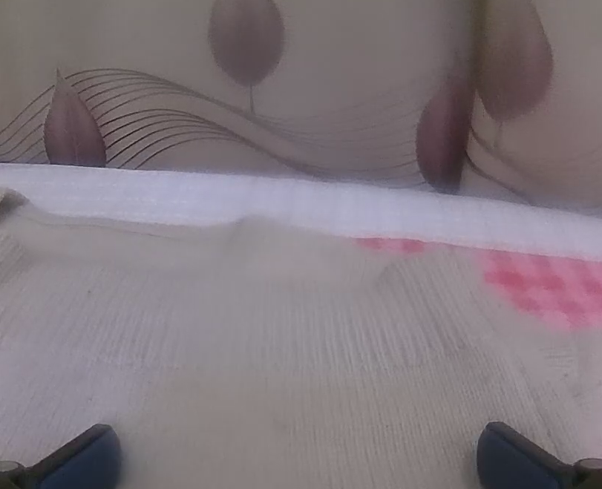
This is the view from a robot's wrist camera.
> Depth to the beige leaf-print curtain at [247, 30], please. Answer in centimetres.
36.0 cm
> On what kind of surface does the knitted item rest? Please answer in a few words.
A white and pink fabric surface
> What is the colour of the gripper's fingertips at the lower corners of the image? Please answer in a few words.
Dark blue and black
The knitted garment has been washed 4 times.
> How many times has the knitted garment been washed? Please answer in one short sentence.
The knitted garment has been washed 4 times.
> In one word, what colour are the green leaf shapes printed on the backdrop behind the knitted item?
Brown
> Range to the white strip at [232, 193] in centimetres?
35.9 cm
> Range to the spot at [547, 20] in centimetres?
29.3 cm
